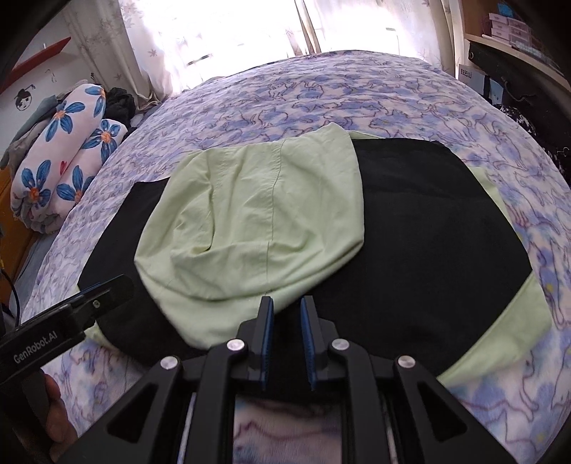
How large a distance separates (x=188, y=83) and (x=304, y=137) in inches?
55.38

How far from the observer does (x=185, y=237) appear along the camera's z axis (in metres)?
0.21

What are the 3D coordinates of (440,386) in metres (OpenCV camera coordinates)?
(0.052, 0.048, 0.049)

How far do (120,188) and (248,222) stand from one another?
497 millimetres

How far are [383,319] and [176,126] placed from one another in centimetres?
76.2

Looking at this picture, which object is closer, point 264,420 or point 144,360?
point 264,420

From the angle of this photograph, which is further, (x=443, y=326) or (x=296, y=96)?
(x=296, y=96)

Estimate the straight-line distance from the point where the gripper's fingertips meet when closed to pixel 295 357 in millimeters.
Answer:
37

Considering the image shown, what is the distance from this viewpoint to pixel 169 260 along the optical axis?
196mm

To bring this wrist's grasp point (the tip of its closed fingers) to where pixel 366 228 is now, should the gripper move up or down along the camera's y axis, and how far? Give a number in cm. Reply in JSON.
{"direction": "up", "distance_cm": 5.2}

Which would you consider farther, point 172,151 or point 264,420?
point 172,151

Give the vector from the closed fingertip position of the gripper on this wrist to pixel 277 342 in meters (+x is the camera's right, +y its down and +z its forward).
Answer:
(-0.007, 0.029, 0.010)

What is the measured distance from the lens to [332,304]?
0.15 m

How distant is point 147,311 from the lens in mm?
176

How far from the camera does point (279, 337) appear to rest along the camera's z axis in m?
0.14

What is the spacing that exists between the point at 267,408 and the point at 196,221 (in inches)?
7.52

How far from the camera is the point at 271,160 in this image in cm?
26.9

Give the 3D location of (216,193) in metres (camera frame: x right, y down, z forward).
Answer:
(-0.083, -0.063, 0.248)

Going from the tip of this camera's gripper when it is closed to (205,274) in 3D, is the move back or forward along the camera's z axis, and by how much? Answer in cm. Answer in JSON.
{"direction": "forward", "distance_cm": 3.4}

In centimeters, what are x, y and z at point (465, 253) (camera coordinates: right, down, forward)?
(15.5, 0.7, 14.3)

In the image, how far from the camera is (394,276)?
150mm

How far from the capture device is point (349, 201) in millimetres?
179

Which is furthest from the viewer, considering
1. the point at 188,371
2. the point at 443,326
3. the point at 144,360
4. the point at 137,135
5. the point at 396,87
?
the point at 137,135

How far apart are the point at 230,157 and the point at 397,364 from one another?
1.010 feet

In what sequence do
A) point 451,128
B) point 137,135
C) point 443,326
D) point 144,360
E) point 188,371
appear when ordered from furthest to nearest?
point 137,135 → point 451,128 → point 144,360 → point 443,326 → point 188,371

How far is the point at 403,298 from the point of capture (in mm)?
137

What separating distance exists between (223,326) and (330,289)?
0.08m
